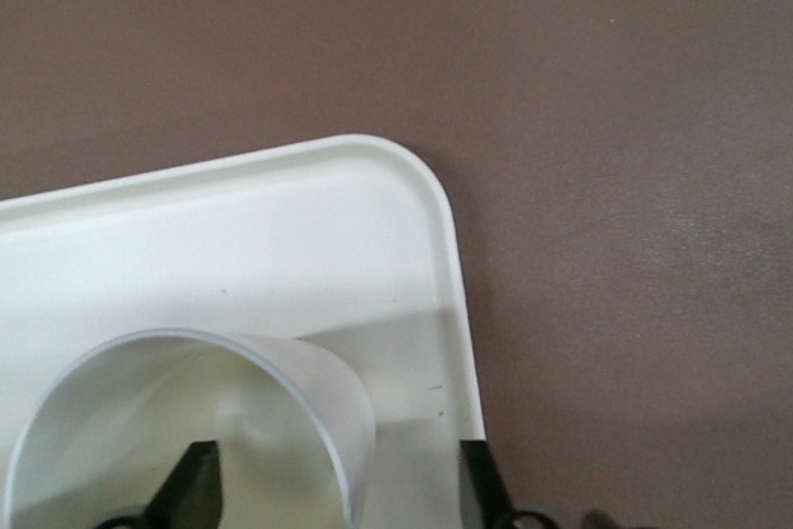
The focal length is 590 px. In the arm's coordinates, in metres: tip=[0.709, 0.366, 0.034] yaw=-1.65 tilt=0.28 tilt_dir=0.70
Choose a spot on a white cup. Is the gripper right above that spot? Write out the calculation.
White cup: at (315, 465)
Where the gripper would land: (361, 433)
Gap right in the picture: about -0.013 m
Gap up in the picture: about -0.009 m
Picture right, in the arm's axes = (cos(yaw), sin(yaw)) = (cos(-1.65), sin(-1.65)) = (-0.079, -0.997)
Picture up, in the arm's axes = (-sin(yaw), cos(yaw)) = (0.997, -0.079)
Move = gap right * picture right + gap up * picture up = -0.013 * (-0.079, -0.997) + (-0.009) * (0.997, -0.079) = (-0.008, 0.014) m
New position = tip + move = (0.709, 0.366) + (-0.008, 0.014) = (0.701, 0.380) m
Length of the move = sqrt((-0.008)^2 + 0.014^2) = 0.016 m
Lined up (within 0.02 m)? 0.016 < 0.02, so yes
